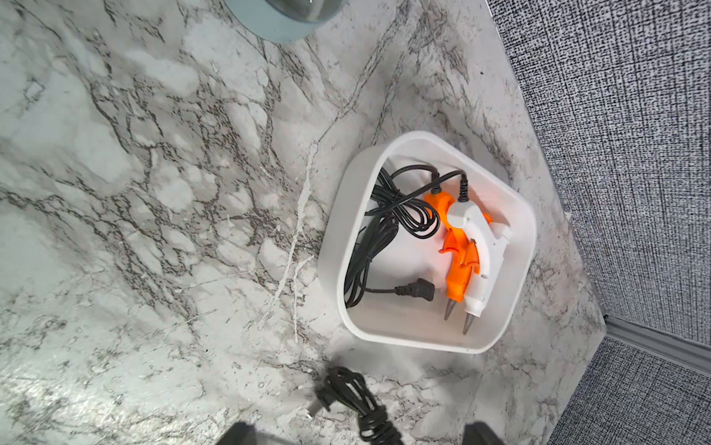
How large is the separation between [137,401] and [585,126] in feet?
1.791

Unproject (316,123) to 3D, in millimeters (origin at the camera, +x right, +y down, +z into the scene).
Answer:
(-32, -75, 280)

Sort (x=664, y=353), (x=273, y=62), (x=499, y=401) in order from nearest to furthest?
(x=273, y=62) → (x=499, y=401) → (x=664, y=353)

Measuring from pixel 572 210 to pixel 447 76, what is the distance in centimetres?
34.5

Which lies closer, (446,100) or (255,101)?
(255,101)

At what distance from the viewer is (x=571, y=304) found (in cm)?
58.9

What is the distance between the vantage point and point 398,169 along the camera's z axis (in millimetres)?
310

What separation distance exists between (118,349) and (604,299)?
2.745 ft

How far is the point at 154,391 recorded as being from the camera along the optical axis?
242 mm

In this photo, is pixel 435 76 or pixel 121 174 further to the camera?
pixel 435 76

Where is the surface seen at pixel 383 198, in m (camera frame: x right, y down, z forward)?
(0.027, -0.020, 0.308)

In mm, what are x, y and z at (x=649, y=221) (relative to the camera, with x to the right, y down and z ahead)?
(425, 0, 483)

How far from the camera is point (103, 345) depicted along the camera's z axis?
221 millimetres

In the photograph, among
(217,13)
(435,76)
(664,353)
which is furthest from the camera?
(664,353)

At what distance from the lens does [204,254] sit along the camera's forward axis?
0.248 m

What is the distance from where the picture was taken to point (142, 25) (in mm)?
211

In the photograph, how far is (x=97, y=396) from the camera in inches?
8.78

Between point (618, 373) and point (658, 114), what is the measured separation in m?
0.555

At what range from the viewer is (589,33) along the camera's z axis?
35.6cm

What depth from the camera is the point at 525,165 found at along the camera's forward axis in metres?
0.443

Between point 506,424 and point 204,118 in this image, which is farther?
point 506,424

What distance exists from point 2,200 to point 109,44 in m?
0.103

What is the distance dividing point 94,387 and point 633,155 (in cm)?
59.6
